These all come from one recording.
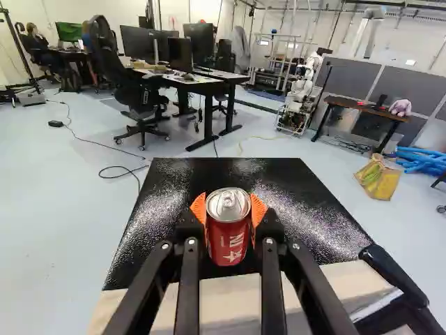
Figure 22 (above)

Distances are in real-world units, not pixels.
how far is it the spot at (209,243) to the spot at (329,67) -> 3.422 m
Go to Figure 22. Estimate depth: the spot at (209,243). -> 0.188 m
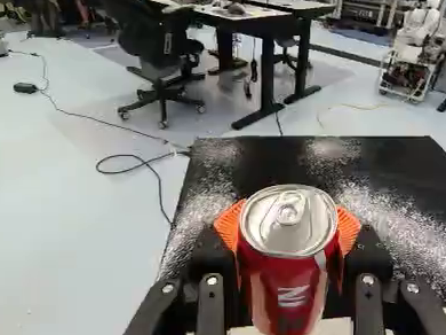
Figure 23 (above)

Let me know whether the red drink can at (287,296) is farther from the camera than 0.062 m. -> yes
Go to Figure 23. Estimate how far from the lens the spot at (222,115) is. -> 2.374 m
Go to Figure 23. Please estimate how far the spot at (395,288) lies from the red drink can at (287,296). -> 0.059 m
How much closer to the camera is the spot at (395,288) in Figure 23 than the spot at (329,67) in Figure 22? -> 2.509 m
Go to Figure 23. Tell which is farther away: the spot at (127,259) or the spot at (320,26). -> the spot at (320,26)
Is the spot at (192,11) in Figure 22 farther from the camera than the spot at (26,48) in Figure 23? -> yes
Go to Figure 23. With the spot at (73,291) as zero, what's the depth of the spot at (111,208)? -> 0.360 m
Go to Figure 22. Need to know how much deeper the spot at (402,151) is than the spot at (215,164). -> 1.980 m
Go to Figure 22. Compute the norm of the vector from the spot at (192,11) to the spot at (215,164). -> 7.255 m
